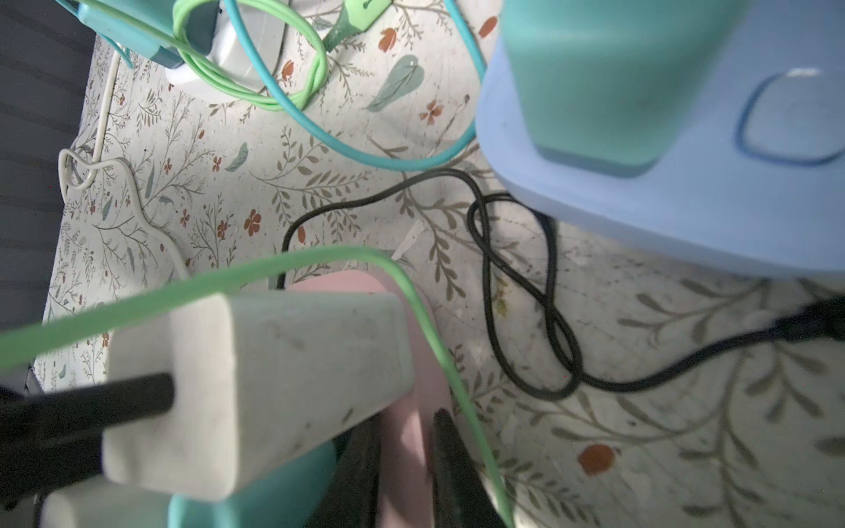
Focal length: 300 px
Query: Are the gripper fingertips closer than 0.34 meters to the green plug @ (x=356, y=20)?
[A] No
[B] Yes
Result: [B]
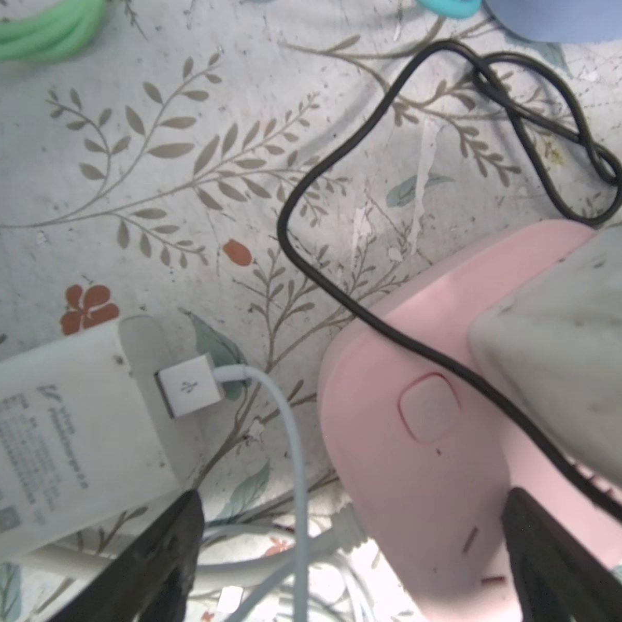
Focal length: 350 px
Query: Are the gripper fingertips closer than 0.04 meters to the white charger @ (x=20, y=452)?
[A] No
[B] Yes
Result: [A]
